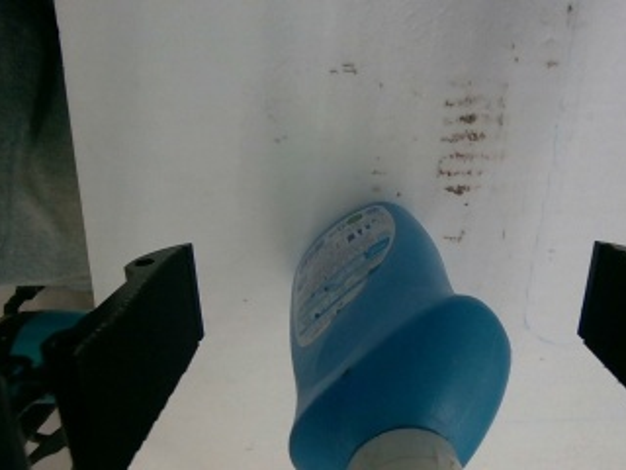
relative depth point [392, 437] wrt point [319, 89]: -14.1 centimeters
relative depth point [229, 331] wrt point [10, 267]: -5.2 centimeters
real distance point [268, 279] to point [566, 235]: 20.8 centimeters
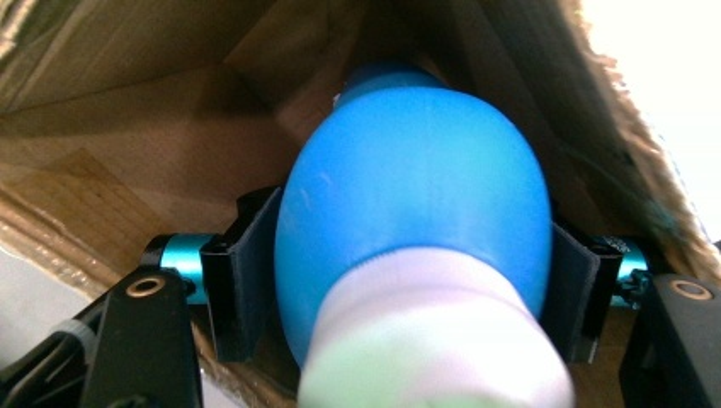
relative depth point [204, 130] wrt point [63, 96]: 5.6 centimeters
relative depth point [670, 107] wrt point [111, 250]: 13.6 centimeters
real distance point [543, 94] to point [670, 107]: 20.3 centimeters
